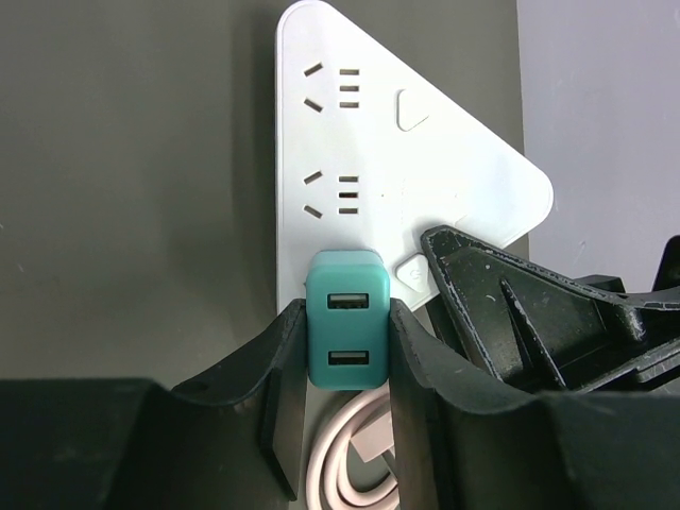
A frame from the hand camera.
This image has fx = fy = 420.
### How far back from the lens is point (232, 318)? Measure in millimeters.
184 millimeters, roughly.

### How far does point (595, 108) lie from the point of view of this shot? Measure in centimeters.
Point (595, 108) sits about 35.8 centimeters away.

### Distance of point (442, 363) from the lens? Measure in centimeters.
Roughly 8.9 centimeters from the viewpoint.

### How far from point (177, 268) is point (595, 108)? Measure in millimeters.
~369 millimeters

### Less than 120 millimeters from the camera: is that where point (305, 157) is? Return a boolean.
False

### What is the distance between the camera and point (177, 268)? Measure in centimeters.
Around 16.5 centimeters.

